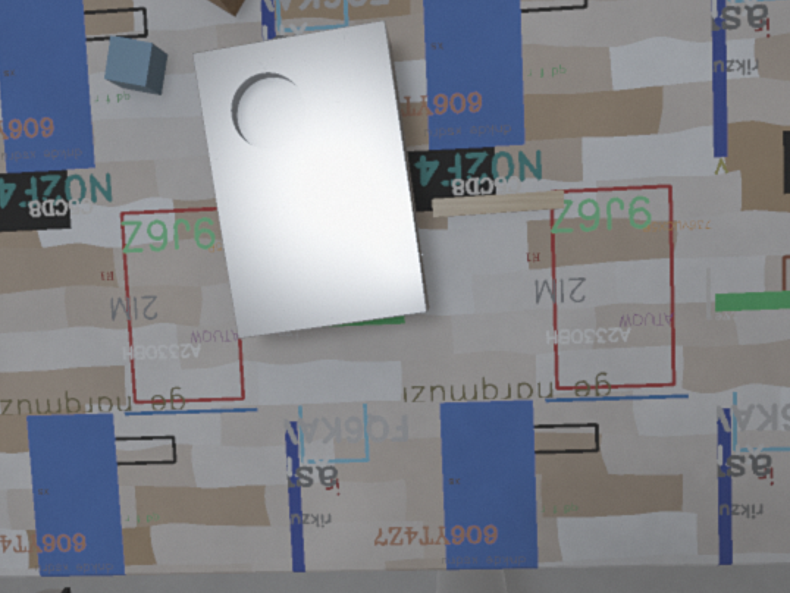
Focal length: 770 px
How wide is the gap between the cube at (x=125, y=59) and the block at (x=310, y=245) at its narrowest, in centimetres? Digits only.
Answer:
2.8
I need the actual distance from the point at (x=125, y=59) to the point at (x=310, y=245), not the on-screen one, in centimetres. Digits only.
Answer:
14.0
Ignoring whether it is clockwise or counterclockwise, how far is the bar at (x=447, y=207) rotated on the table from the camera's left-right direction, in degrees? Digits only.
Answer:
4
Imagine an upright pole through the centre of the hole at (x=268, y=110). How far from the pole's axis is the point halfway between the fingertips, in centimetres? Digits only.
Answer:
14.8
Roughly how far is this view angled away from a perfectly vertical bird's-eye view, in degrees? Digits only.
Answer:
5
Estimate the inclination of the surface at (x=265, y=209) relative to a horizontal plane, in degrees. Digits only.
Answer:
0
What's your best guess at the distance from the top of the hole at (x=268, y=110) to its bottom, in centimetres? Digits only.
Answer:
1.2
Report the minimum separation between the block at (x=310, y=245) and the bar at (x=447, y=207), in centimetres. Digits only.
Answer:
0.9
